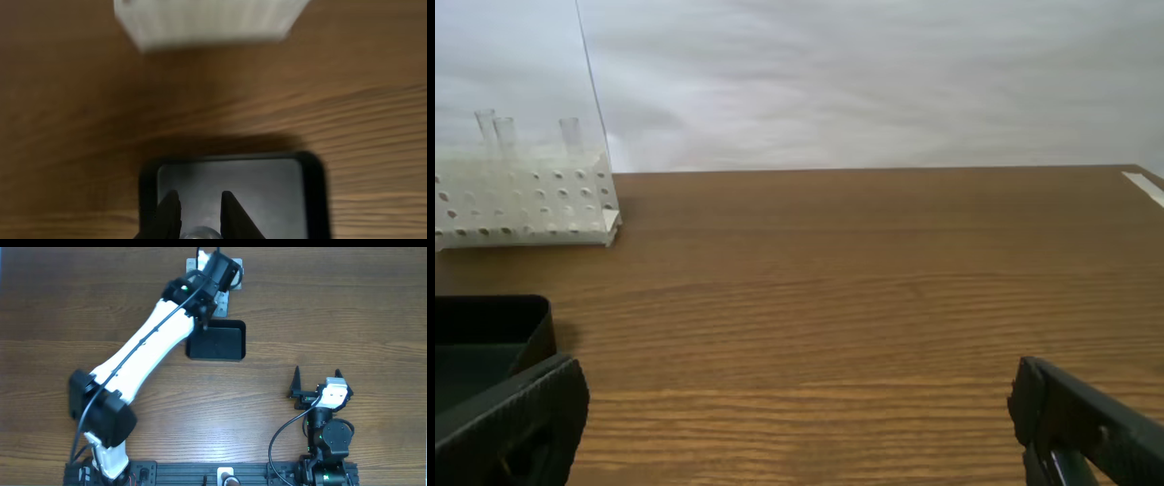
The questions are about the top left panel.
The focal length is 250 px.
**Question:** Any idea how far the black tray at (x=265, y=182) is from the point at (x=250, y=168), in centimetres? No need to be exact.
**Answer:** Best guess: 2 cm.

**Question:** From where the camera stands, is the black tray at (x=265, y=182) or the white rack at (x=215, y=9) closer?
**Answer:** The white rack, I think.

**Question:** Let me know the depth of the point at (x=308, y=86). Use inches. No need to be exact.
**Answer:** Depth: 12 in.

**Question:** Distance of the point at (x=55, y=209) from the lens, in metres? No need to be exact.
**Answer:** 0.27 m from the camera.

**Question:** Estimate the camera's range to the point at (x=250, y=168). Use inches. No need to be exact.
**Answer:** I'd estimate 11 in.

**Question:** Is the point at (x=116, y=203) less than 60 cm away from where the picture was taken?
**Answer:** yes

